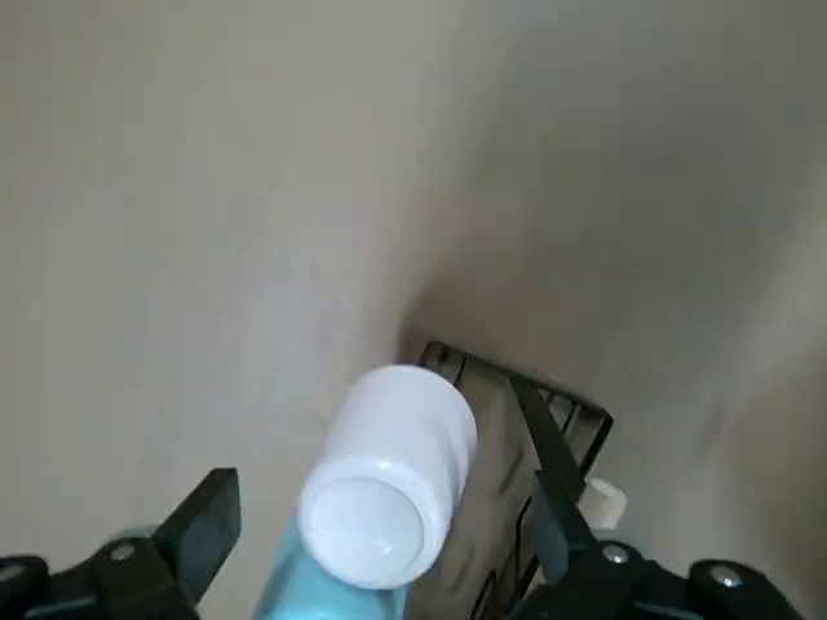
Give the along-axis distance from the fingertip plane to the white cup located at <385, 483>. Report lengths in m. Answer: 0.013 metres
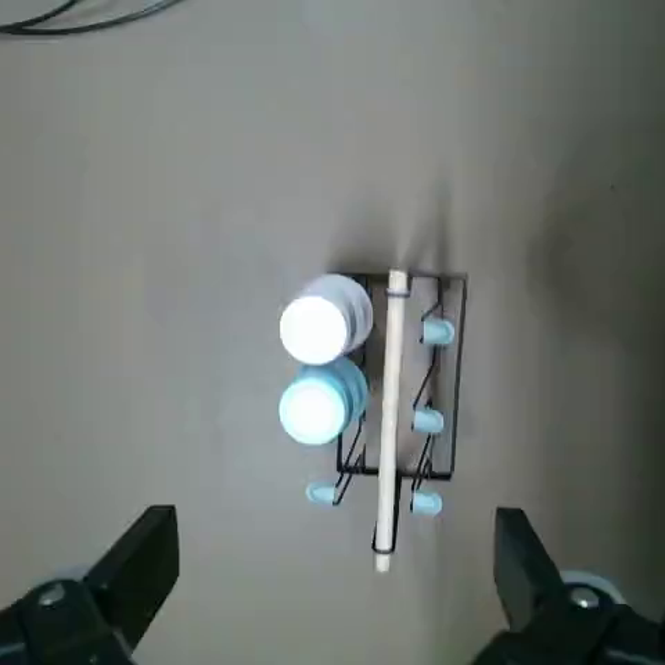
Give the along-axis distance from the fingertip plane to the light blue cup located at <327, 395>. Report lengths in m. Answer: 0.278 metres
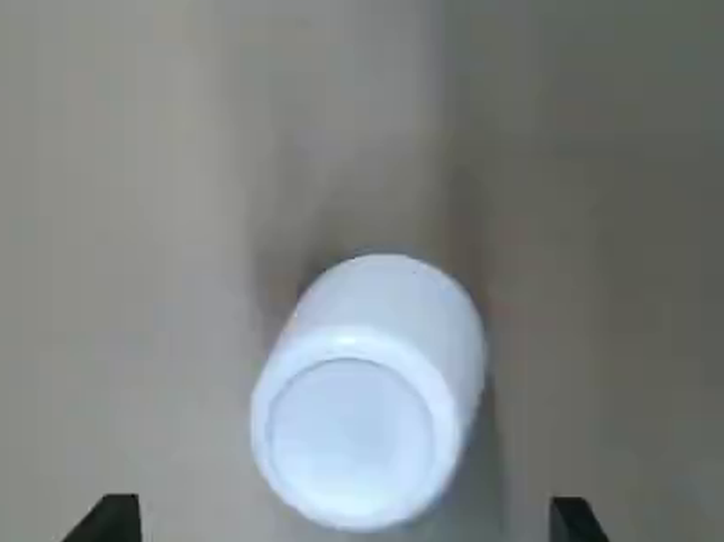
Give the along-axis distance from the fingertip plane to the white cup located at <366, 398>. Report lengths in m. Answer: 0.027 metres
